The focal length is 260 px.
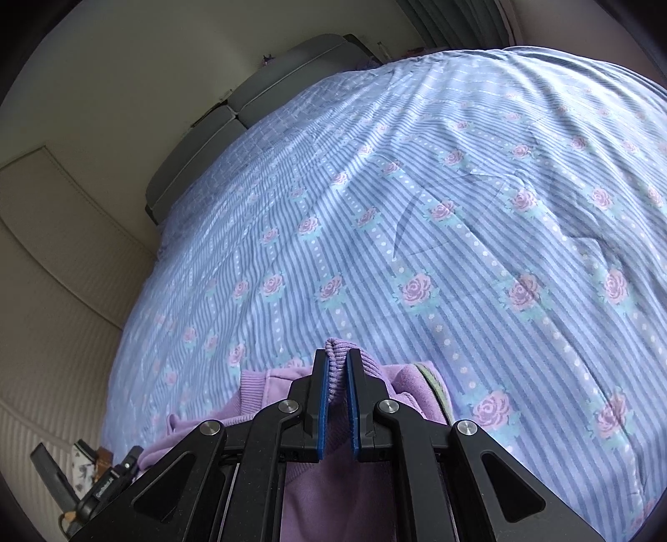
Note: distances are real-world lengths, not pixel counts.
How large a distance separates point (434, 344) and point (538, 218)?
0.358 feet

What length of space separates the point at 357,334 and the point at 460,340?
0.213ft

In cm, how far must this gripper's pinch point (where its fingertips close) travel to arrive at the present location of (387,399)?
5.3

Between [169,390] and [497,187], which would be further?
[169,390]

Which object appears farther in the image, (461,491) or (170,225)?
(170,225)

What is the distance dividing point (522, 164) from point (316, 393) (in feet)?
0.712

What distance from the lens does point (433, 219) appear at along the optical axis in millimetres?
174

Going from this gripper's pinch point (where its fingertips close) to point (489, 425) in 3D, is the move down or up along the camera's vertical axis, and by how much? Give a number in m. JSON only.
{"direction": "down", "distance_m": 0.028}

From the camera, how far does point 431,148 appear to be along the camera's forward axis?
0.723 feet

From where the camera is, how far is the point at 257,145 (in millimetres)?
944

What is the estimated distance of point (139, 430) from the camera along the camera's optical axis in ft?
0.847

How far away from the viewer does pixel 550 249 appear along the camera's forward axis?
112 millimetres

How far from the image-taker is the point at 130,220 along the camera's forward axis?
5.303ft

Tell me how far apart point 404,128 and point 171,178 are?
168.1 cm

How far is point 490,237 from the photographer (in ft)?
0.465

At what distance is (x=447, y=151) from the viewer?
20.5 centimetres

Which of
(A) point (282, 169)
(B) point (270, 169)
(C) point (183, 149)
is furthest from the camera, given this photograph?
(C) point (183, 149)

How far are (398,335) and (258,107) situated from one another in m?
1.610

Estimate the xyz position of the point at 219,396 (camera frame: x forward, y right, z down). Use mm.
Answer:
(196, -104, 96)

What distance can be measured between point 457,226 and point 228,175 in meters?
1.062

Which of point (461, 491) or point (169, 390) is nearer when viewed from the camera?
point (461, 491)

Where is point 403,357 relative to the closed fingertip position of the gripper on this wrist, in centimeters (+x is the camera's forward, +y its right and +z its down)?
(0.7, 3.6, 0.3)

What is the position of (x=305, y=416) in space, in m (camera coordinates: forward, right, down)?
(0.075, -0.010, 0.041)

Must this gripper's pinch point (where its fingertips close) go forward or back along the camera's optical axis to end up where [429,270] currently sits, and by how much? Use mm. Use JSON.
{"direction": "forward", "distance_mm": 27}

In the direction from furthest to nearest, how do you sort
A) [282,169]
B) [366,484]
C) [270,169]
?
[270,169], [282,169], [366,484]

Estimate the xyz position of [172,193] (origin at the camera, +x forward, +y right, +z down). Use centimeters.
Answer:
(135.6, -107.8, -61.5)

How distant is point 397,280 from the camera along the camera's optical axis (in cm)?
16.5
